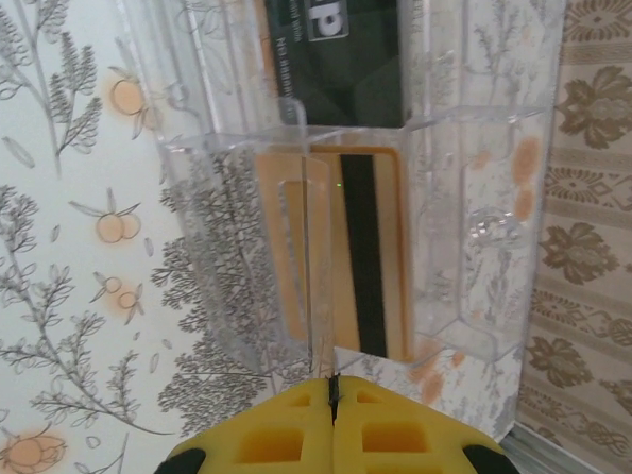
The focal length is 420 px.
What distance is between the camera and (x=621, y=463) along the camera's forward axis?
44.4cm

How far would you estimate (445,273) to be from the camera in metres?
0.31

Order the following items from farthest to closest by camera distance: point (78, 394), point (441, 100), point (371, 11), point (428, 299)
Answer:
point (428, 299) → point (441, 100) → point (78, 394) → point (371, 11)

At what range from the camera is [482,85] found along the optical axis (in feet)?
0.90

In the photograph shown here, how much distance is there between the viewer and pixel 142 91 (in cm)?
15.1

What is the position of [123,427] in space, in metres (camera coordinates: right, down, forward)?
(-0.084, 0.083, 0.181)

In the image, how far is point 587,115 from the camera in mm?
362

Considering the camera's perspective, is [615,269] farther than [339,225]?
Yes

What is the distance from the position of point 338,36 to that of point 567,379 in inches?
19.52

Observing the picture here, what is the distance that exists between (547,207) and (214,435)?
438 mm

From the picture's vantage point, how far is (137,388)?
180 mm

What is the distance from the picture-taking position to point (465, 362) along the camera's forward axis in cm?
36.9

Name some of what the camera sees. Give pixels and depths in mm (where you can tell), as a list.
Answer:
- tan striped card [361,253]: 151 mm
- clear tray [473,232]
- black card [335,51]: 131 mm

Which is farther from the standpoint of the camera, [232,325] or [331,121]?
[232,325]

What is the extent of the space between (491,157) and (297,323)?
207mm

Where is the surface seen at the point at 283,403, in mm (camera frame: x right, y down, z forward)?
(-6, 31, 78)

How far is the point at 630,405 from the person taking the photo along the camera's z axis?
41.6 cm

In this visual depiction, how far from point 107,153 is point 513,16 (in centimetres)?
27.1
